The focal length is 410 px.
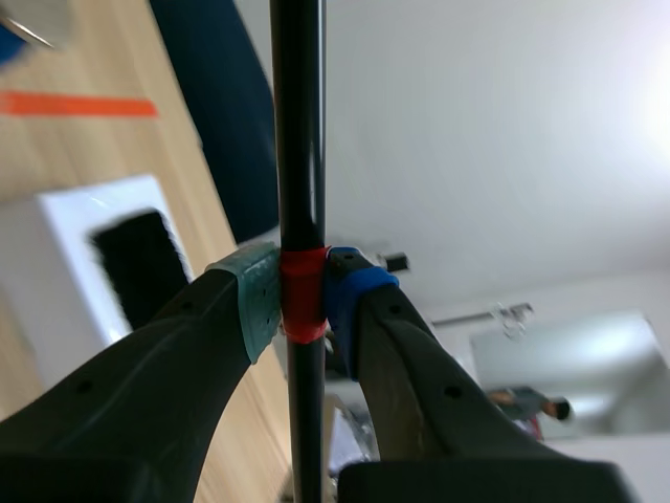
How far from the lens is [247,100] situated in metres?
0.626

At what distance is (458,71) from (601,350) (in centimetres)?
205.7

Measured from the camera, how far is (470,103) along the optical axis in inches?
53.28

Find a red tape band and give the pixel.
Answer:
(304,293)

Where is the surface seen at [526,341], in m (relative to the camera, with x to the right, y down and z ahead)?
(1.164, 0.579, 2.568)

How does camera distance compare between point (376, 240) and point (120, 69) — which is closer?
point (120, 69)

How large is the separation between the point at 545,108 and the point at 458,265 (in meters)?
1.026

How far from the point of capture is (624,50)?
120.5 cm

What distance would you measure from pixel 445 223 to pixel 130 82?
1.607m

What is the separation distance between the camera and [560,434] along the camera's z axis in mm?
2443

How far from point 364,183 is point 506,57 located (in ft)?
2.228

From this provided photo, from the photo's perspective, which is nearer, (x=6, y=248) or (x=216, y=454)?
(x=6, y=248)

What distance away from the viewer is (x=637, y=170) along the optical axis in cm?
162.6

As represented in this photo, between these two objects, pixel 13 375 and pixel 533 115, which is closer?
pixel 13 375

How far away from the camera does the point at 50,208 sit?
266 millimetres

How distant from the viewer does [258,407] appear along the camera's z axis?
1.895ft

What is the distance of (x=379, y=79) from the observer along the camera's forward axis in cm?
127.9

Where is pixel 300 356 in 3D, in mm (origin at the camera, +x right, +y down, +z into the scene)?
(-13, 34, 130)
